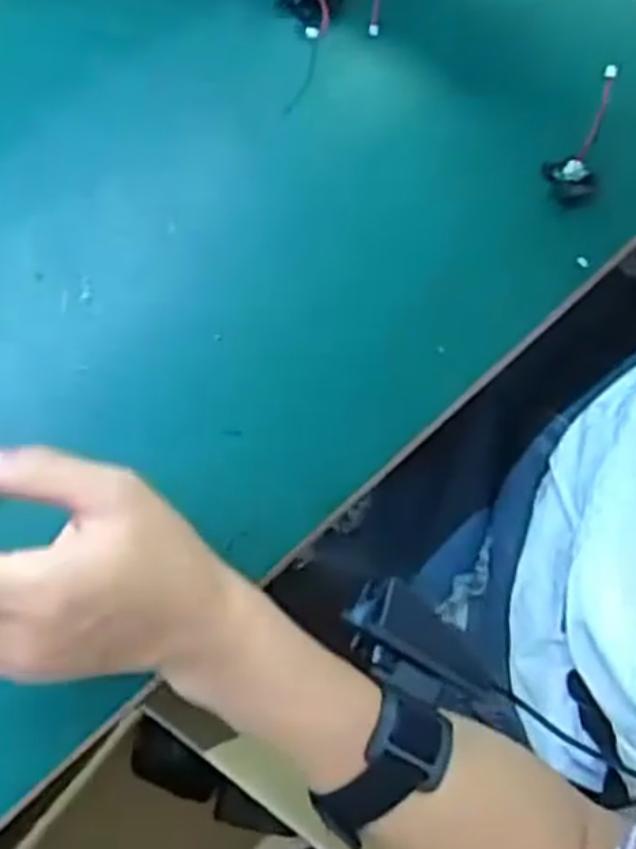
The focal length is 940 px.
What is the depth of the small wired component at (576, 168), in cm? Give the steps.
Edges: (618, 69), (546, 183)
True span ≈ 6.5 cm
Apparent span = √((618 − 546)² + (183 − 69)²) = 135 px
Distance from the camera = focal length × true span ÷ apparent span = 940 × 6.5 ÷ 135 = 45.3 cm
